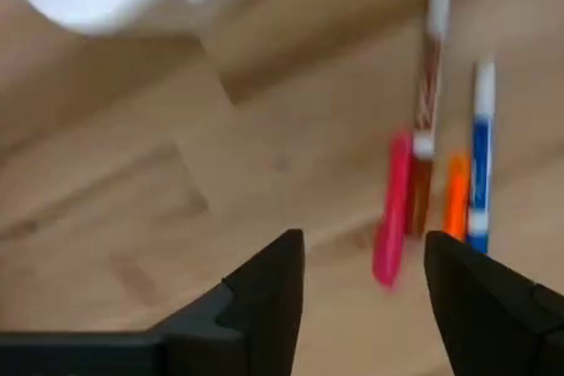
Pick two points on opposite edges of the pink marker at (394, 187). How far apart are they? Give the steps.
Real size ≈ 8.7 cm
Endpoints: (383, 284), (402, 131)
Size in pixels = √((402 - 383)² + (284 - 131)²) = 154 px
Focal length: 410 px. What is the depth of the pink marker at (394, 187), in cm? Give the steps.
Distance = focal length · real size / size in pixels = 410 · 8.7 / 154 = 23.2 cm
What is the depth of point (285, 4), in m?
0.210
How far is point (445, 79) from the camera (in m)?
0.214
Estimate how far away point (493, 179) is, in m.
0.224
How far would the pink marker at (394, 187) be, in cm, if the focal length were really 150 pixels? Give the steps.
Distance = focal length · real size / size in pixels = 150 · 8.7 / 154 = 8.5 cm
